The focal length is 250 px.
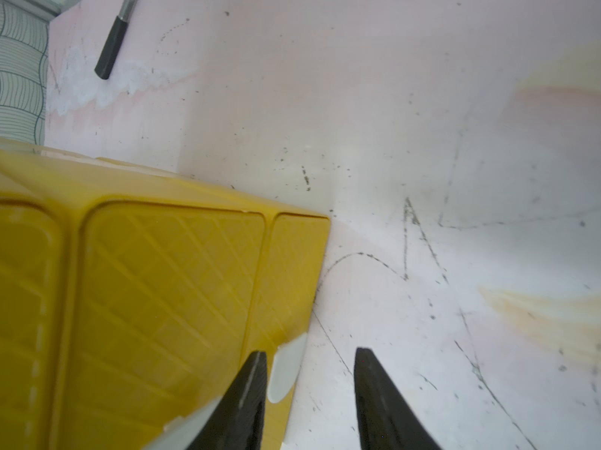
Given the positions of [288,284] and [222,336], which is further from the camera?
[288,284]

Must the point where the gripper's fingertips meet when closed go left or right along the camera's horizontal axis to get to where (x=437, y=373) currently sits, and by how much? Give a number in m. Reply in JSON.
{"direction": "right", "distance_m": 0.081}

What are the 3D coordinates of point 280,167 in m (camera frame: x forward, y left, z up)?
(0.216, 0.017, 0.046)

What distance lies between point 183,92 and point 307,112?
16.6 cm

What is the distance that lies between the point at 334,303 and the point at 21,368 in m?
0.161

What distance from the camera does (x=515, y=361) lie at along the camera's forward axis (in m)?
0.135

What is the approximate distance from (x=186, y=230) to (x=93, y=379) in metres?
0.045

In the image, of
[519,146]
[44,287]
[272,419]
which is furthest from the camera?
[272,419]

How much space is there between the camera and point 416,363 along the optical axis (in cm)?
16.1

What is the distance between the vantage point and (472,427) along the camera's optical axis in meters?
0.146

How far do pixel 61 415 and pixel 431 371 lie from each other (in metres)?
0.174

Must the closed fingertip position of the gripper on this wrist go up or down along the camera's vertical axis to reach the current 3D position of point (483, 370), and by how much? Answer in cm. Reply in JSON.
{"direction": "down", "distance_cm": 2.9}

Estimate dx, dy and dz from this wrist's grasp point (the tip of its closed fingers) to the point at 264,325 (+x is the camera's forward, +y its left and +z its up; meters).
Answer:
(0.046, 0.023, -0.003)

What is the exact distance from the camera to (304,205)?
0.204m

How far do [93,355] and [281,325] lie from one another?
0.101 m

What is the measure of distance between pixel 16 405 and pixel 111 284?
0.028 m

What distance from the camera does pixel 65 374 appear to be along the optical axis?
0.066 m

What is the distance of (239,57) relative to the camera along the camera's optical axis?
0.241 meters

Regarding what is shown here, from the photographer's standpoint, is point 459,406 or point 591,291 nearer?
point 591,291

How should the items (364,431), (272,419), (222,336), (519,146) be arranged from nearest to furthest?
(364,431) < (222,336) < (519,146) < (272,419)

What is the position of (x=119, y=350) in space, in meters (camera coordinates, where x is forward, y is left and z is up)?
(0.076, 0.053, -0.035)

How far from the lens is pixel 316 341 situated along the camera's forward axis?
0.198 meters

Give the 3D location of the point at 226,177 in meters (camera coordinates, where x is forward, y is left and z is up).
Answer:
(0.248, 0.072, 0.044)

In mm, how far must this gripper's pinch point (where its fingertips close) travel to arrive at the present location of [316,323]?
105

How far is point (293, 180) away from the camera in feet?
0.686

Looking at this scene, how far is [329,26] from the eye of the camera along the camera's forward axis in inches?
7.63

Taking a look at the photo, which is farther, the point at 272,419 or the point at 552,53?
the point at 272,419
